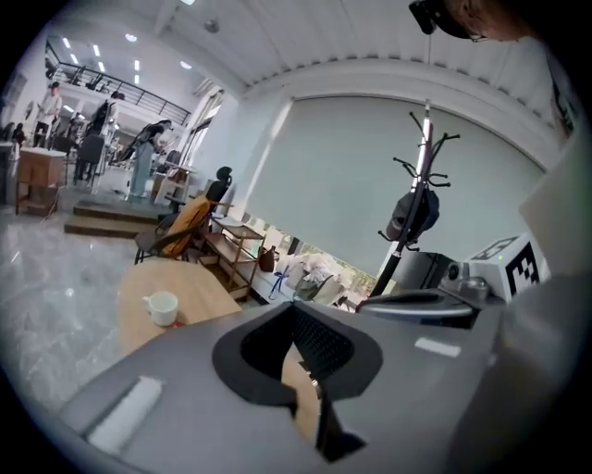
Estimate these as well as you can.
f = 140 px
The nearer to the camera, of pixel 267,211 and pixel 197,176, is pixel 267,211.
Looking at pixel 255,126 and pixel 389,137, the one further back is pixel 255,126.
The camera is separated from pixel 280,110 by 153 cm.
